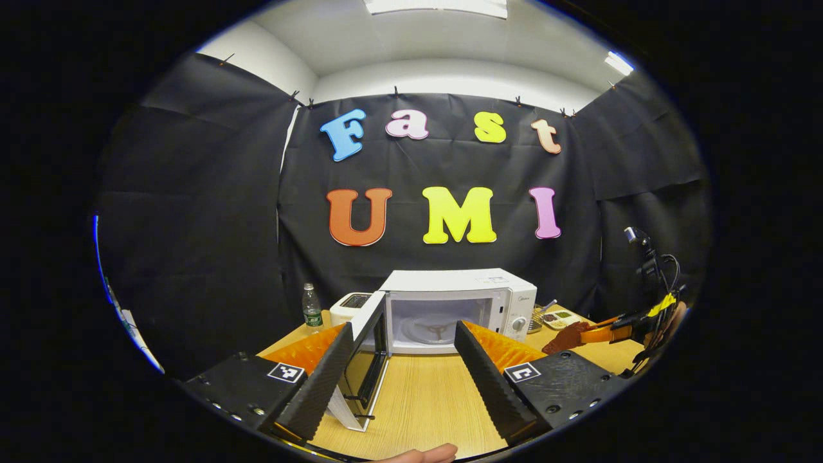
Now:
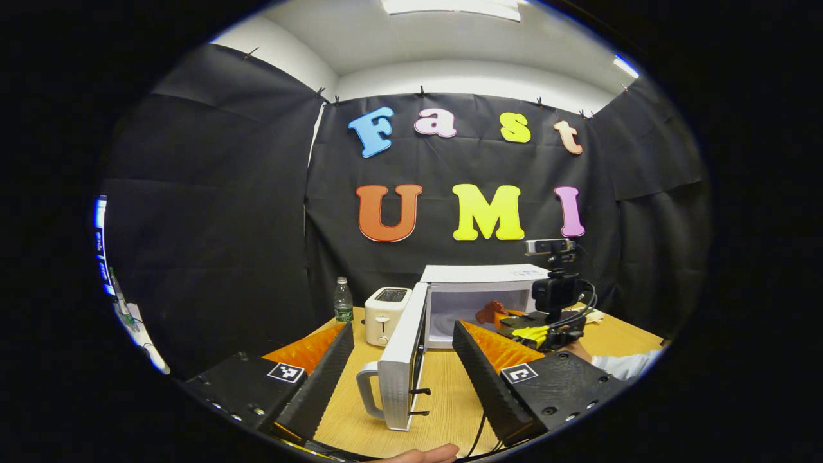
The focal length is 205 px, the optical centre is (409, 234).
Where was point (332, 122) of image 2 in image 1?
[305, 125]
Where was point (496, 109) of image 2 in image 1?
[470, 109]
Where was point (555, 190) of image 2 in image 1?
[530, 191]
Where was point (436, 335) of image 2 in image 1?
[402, 340]
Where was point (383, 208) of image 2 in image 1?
[353, 213]
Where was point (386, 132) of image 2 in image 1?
[357, 135]
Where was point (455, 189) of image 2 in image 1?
[425, 192]
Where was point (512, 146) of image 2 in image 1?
[485, 147]
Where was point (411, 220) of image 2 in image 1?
[381, 224]
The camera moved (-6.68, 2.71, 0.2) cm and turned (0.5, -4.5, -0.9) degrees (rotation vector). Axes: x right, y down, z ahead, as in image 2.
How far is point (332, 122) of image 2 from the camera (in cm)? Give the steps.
Same point in image 1: (305, 125)
Lens distortion: too large to triangulate
Depth by eye ≈ 101.5 cm
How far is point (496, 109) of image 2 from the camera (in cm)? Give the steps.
Same point in image 1: (470, 109)
Lens distortion: too large to triangulate
Depth by eye ≈ 95.6 cm
